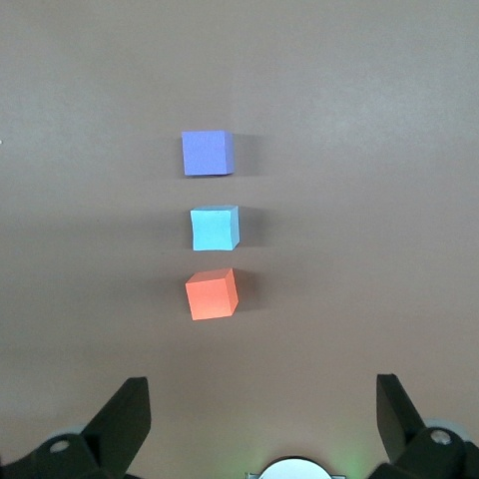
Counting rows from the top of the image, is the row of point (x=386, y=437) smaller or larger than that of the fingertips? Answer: The row number is larger for point (x=386, y=437).
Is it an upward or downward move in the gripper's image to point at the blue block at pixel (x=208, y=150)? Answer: It has to go up to point at the blue block at pixel (x=208, y=150).
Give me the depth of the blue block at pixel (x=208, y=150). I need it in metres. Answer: I'd estimate 0.528 metres.
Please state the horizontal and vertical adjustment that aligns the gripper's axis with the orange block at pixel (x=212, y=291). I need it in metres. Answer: The alignment correction needed for the orange block at pixel (x=212, y=291) in the gripper's frame is 0.100 metres to the left and 0.064 metres down.
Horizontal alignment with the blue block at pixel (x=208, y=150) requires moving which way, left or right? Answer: Left, I think.
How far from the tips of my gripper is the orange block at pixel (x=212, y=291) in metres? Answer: 0.428 metres from the fingertips.
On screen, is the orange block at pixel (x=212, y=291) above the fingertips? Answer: Yes.
